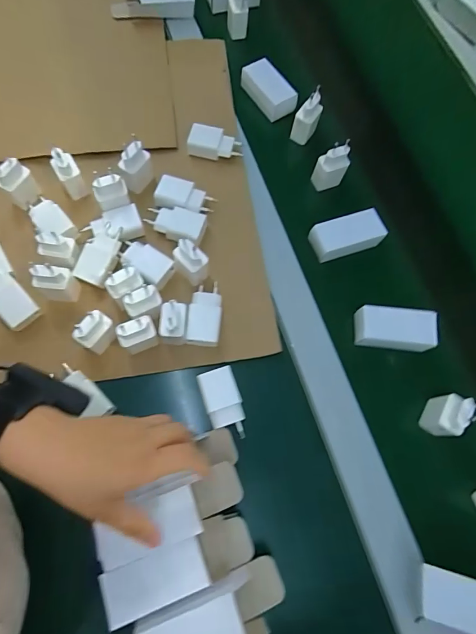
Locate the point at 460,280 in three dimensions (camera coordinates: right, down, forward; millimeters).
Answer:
(449, -74, 796)

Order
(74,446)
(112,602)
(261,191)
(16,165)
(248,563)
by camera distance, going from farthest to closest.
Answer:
(261,191)
(16,165)
(248,563)
(112,602)
(74,446)

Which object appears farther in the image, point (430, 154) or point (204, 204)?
point (430, 154)

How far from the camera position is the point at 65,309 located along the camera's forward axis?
477 millimetres

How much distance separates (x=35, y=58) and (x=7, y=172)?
1.113 feet

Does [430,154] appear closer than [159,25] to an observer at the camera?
No

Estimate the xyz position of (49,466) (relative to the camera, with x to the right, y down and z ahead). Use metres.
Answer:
(-0.133, 0.105, 0.270)

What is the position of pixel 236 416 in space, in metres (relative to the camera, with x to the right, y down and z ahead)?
(-0.002, 0.111, 0.435)

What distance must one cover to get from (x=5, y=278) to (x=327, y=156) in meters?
0.443

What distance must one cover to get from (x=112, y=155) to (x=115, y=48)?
10.07 inches

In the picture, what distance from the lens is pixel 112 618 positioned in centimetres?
32.9

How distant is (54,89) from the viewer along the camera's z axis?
0.690 metres

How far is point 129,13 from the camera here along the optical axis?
61.9 centimetres

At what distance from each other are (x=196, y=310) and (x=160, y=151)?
258 millimetres

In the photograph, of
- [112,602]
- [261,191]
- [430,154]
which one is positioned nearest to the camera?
[112,602]

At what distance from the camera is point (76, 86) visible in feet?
2.256

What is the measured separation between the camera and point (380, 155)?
0.827 m

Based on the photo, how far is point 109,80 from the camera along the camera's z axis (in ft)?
2.202

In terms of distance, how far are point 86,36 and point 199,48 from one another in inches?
8.52

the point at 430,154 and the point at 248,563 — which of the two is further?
the point at 430,154

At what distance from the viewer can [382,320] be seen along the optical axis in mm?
478

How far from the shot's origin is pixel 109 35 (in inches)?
25.37

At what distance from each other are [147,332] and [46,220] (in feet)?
0.703
